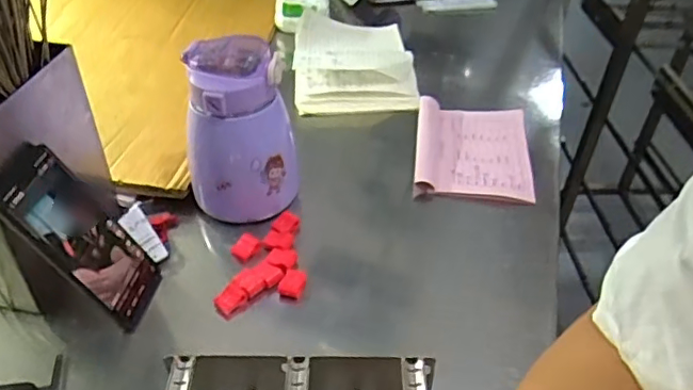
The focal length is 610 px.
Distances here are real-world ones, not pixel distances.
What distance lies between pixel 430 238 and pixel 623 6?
695mm

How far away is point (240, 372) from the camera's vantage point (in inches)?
18.75

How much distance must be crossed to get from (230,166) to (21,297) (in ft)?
0.74

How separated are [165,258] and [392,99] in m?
0.40

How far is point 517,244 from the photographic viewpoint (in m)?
1.38

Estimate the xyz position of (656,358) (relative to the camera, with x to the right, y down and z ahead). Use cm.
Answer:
(14.8, 7.8, 28.8)

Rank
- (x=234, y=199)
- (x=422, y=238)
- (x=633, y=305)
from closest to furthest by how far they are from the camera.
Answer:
(x=633, y=305), (x=234, y=199), (x=422, y=238)

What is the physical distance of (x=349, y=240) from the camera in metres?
1.30

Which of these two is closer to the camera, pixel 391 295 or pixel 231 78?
pixel 231 78

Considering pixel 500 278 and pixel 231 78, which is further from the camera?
pixel 500 278

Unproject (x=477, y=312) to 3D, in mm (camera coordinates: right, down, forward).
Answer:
(329, 297, 1525)

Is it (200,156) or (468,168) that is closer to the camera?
(200,156)

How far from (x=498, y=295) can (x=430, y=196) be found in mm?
832

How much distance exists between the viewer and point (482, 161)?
744 millimetres

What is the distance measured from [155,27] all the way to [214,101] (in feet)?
2.29

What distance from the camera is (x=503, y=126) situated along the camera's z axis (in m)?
0.81

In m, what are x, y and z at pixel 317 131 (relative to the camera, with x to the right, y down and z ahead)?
(-0.042, -0.090, 0.860)

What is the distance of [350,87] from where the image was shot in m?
0.85

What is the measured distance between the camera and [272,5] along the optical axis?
983mm

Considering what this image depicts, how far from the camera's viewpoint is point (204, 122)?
59.2 cm

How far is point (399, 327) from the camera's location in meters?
1.47

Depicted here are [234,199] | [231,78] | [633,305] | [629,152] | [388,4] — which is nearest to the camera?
[633,305]

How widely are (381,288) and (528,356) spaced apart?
399 millimetres
